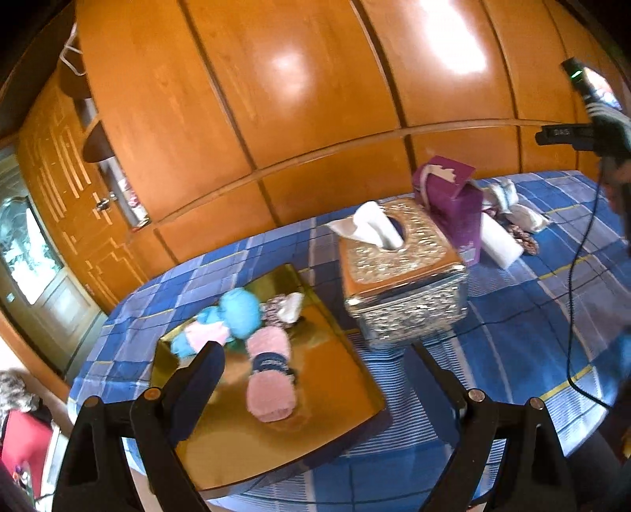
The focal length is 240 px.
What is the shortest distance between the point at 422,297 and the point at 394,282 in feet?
0.100

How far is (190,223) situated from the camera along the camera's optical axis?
0.645 m

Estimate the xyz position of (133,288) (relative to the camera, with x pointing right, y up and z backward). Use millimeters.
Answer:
(-1202, -92, -1290)

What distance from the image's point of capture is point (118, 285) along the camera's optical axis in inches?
50.26

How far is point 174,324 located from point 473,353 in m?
0.541

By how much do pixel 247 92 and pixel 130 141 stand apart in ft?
1.240

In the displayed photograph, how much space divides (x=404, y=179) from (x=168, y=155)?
63.3 centimetres

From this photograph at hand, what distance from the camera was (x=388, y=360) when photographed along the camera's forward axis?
251mm

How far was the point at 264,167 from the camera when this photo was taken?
1.814 ft

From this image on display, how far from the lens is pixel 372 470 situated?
163 millimetres

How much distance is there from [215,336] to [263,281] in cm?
11.7

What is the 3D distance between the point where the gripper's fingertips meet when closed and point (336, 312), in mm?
207

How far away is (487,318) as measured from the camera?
23.1 centimetres

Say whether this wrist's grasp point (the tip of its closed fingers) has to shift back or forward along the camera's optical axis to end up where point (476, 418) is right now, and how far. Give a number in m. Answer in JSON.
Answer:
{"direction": "back", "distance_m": 0.077}

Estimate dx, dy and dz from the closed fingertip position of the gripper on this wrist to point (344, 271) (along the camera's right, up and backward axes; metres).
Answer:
(0.033, 0.039, -0.122)

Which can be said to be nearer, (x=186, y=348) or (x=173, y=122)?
(x=186, y=348)

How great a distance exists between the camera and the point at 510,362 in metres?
0.178

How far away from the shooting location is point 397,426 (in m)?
0.187

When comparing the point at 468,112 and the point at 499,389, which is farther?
the point at 468,112

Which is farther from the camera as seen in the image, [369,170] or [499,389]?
[369,170]

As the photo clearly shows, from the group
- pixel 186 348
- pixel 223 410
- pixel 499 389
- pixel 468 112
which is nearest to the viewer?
pixel 499 389

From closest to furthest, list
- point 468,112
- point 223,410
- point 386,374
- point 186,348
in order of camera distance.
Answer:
point 386,374 < point 223,410 < point 186,348 < point 468,112

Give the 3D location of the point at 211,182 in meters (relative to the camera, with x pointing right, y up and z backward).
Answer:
(-0.270, 0.245, -0.572)

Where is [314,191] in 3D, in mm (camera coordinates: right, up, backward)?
(2, 212, -591)

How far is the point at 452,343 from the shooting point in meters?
0.228

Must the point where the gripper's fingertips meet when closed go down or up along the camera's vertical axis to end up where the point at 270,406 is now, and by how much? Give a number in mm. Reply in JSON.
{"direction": "down", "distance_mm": 99}

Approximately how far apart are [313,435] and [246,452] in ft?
0.270
